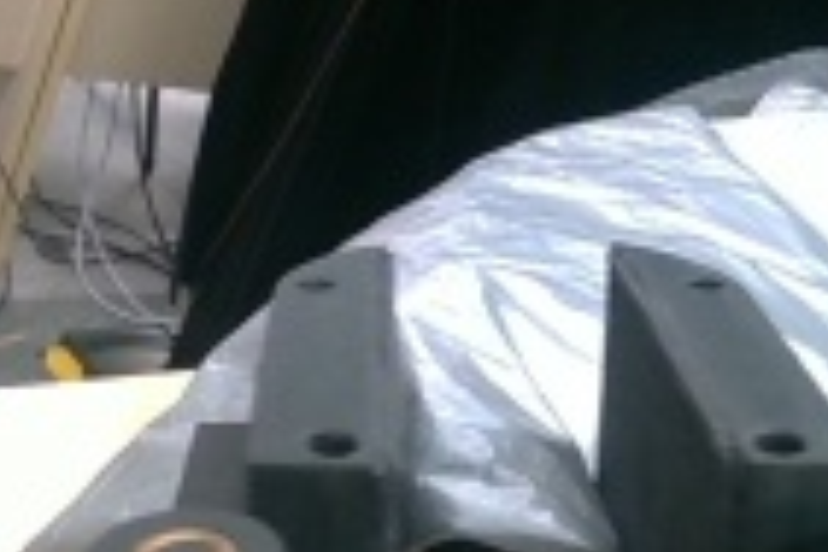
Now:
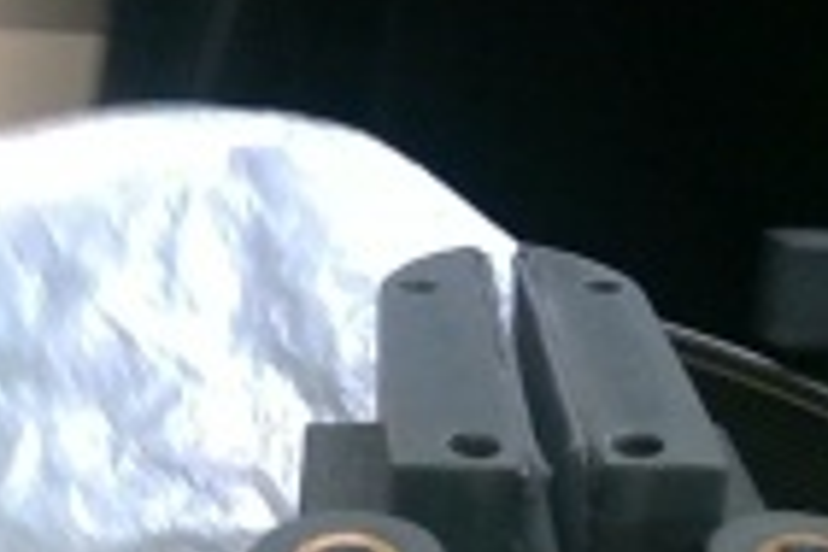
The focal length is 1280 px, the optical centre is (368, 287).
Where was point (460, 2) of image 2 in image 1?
out of view
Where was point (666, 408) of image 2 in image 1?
on the gripper
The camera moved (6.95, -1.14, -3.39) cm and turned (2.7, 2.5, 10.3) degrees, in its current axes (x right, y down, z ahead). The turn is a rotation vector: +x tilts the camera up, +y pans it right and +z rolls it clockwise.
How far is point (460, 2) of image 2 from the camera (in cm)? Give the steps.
Same point in image 1: out of view, so can't triangulate
Estimated depth: about 153.3 cm
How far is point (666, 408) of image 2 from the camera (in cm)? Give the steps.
Same point in image 1: it moves with the camera, so can't triangulate
Estimated depth: about 8.9 cm
